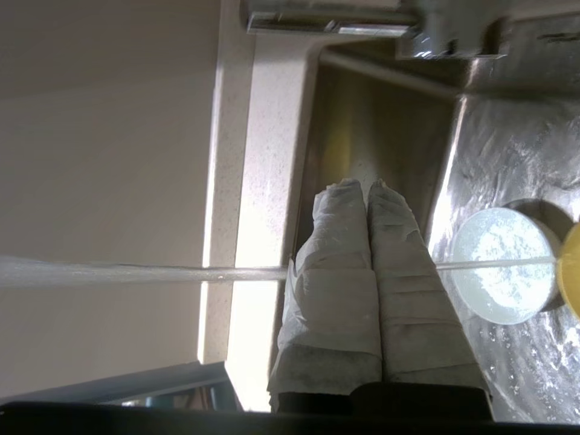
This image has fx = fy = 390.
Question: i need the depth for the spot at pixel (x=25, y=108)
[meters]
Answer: Around 0.525 m.

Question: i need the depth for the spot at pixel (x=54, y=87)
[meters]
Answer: Around 0.529 m.

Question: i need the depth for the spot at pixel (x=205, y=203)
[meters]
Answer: Around 0.642 m.

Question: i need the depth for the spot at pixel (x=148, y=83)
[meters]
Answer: Around 0.566 m.

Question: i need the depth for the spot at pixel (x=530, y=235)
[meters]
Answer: Around 0.363 m.

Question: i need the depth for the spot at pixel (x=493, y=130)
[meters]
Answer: Around 0.431 m.

